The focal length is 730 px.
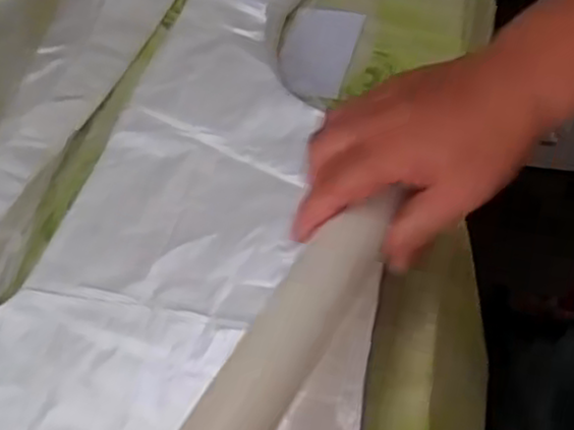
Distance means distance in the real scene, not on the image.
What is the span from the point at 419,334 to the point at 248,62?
0.804 feet

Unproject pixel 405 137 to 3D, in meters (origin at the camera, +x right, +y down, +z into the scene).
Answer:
(0.063, -0.041, 0.381)

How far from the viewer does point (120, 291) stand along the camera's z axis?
49.0cm

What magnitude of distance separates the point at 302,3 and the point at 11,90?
0.24 metres

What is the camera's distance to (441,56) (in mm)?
555

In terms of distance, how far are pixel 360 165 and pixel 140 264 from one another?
0.582ft

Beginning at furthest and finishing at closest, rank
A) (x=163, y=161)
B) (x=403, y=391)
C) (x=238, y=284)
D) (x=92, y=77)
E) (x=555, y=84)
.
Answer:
1. (x=92, y=77)
2. (x=163, y=161)
3. (x=238, y=284)
4. (x=403, y=391)
5. (x=555, y=84)

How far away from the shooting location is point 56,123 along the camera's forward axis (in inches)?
22.72

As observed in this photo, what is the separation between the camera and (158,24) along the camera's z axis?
24.88 inches

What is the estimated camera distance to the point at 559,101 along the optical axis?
0.37 m

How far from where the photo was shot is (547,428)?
502 mm

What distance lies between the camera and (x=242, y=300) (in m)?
0.47

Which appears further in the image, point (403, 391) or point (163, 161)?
point (163, 161)

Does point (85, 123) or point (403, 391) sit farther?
point (85, 123)

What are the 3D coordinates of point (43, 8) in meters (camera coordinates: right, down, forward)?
(-0.211, -0.181, 0.659)

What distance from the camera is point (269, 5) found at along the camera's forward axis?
581 mm

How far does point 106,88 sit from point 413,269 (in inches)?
11.38

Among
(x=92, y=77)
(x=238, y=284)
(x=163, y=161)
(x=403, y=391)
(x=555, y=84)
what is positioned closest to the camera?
(x=555, y=84)

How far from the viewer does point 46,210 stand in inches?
21.79

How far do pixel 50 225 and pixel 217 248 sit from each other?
0.439 feet

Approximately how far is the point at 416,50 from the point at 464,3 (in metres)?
0.07

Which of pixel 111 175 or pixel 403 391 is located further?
pixel 111 175

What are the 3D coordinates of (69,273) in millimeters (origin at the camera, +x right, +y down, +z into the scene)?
(-139, 37, 505)
